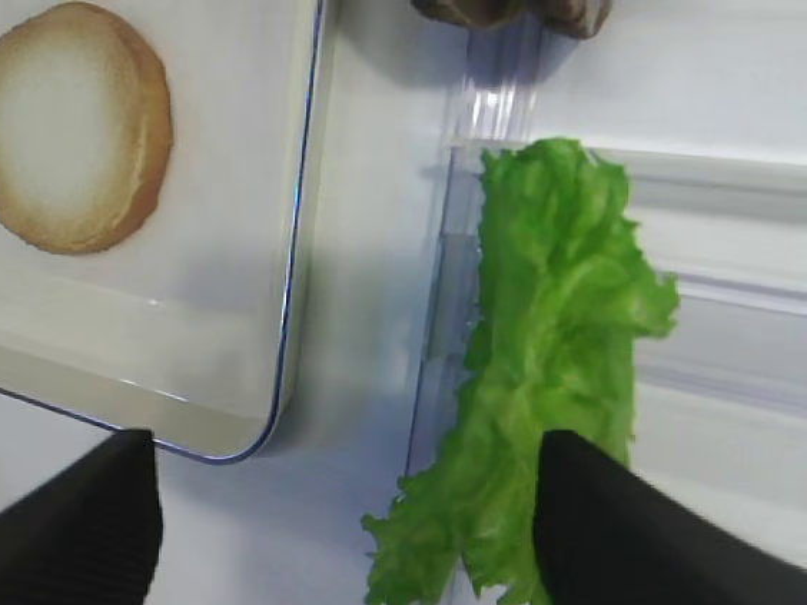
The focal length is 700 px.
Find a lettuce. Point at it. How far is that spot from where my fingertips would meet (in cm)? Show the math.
Where the fingertips would meet: at (350, 464), depth: about 12.2 cm
Lettuce: at (555, 372), depth: about 14.7 cm
Ahead = object depth - fingertip depth = 14.7 - 12.2 = 2.5 cm
Right of the fingertips: about 4.3 cm
Down from the fingertips: about -1.4 cm
Straight-line distance = sqrt(ahead^2 + right^2 + down^2) = sqrt(2.5^2 + 4.3^2 + (-1.4)^2) = 5.2 cm
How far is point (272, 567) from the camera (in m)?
0.28
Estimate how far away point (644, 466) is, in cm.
21.3
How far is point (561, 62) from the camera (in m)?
0.21
